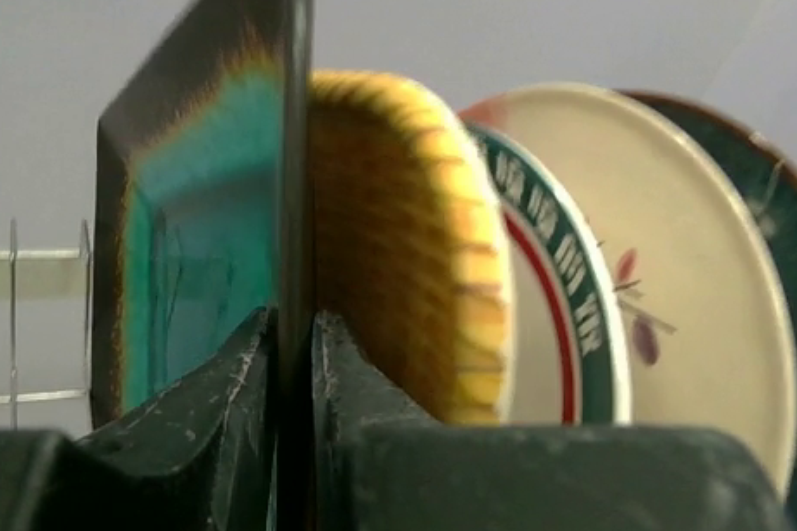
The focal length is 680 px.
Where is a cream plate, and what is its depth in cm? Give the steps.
Location: (688, 293)
Endpoints: (567, 84), (786, 488)
Apparent span = √((786 − 567)² + (488 − 84)²) = 460 px
Real span ≈ 14.0 cm
Depth = focal length × real span / apparent span = 680 × 14.0 / 460 = 20.7 cm
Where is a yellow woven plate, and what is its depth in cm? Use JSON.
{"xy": [395, 241], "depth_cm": 14.5}
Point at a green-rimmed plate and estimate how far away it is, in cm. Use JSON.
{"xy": [550, 258], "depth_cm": 18.9}
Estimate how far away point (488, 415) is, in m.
0.121
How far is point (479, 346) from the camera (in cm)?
12.0
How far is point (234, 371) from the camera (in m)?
0.104
